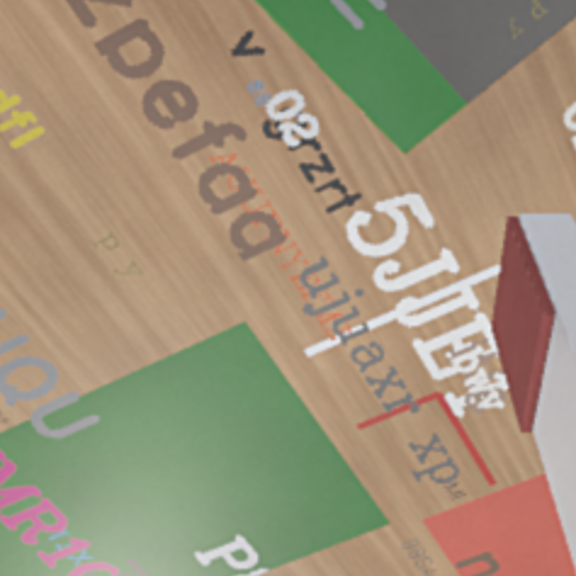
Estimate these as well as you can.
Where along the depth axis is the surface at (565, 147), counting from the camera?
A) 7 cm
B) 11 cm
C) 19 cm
C) 19 cm
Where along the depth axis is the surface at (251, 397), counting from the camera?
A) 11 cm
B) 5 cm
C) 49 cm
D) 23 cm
D) 23 cm
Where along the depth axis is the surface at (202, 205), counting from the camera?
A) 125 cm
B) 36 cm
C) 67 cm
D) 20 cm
D) 20 cm
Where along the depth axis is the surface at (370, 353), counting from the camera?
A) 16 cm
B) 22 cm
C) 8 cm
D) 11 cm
B) 22 cm
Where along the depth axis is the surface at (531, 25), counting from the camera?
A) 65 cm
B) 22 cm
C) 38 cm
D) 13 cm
D) 13 cm
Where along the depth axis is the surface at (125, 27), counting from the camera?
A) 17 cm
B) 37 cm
A) 17 cm
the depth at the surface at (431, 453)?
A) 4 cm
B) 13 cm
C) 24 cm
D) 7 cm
C) 24 cm
